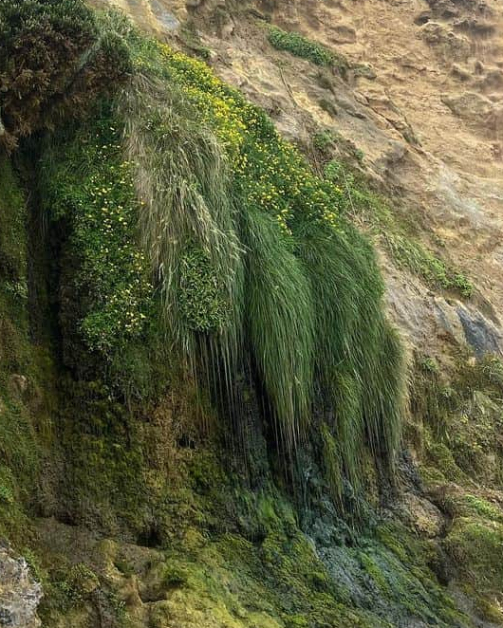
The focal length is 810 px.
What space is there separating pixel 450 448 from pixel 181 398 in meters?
5.15

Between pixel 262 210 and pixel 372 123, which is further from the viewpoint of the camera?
pixel 372 123

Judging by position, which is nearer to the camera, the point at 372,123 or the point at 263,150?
the point at 263,150

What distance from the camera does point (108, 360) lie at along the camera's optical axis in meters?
8.21

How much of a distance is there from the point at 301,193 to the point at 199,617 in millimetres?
5913

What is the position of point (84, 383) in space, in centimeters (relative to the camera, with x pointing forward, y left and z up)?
(824, 170, -69)

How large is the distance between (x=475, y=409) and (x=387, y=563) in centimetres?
419

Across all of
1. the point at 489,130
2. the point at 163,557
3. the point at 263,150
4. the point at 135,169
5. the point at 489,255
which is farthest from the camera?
the point at 489,130

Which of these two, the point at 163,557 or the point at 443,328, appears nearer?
the point at 163,557

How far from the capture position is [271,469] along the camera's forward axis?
918cm

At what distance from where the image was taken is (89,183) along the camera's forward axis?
9.00 m

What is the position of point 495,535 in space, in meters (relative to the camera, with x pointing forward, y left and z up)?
(10.43, -2.84, -2.55)

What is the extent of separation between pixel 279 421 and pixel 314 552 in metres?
1.33

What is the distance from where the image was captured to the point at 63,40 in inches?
365

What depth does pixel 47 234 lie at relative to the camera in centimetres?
901

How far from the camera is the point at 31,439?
24.8 feet

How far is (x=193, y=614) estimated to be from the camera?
7.09m

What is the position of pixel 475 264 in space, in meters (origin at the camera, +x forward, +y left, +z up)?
(17.09, -4.55, 1.08)

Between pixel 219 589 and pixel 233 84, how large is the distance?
10.3 metres

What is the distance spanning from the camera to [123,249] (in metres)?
8.61

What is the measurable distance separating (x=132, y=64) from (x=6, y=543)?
6.18 m

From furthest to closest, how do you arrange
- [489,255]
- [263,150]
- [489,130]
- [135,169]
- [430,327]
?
[489,130], [489,255], [430,327], [263,150], [135,169]

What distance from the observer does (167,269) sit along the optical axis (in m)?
8.47
